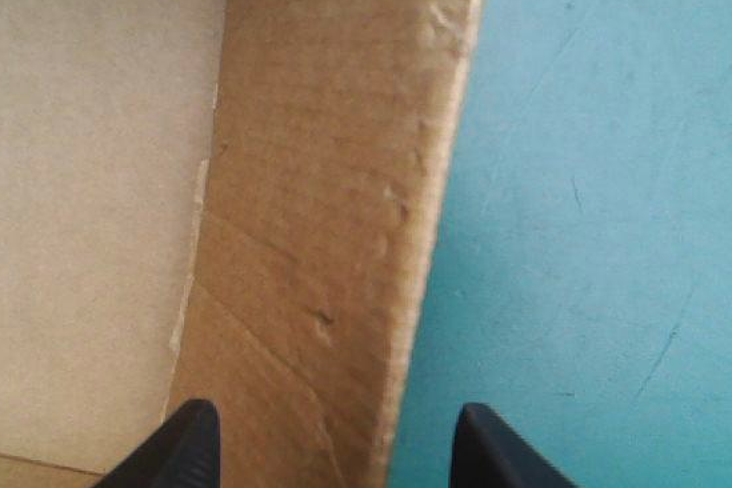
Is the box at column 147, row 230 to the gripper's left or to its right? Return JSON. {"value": "left"}
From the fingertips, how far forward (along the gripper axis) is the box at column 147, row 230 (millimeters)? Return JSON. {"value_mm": 100}
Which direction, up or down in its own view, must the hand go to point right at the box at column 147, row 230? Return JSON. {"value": "up"}
